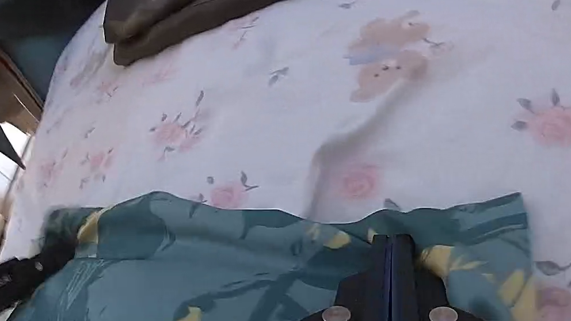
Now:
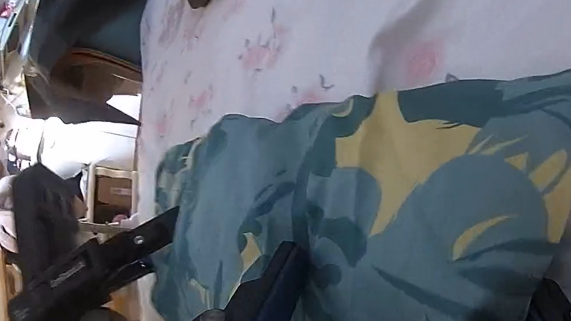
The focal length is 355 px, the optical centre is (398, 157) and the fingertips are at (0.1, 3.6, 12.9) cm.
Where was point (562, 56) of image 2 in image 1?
[503, 188]
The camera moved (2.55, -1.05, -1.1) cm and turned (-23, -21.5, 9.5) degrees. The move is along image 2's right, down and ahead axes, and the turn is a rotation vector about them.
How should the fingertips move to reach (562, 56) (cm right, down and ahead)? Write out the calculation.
Same point in image 1: (503, 188)
Lens distortion: too large to triangulate
Estimated depth ≈ 11.1 cm
Right of the camera ≈ 5.7 cm
Down from the camera ≈ -3.5 cm
From the fingertips = (right, down, depth) - fingertips = (5.7, -3.5, 11.1) - (0.1, 3.6, 12.9) = (5.6, -7.1, -1.8) cm
Is that point where the fingertips would close? no
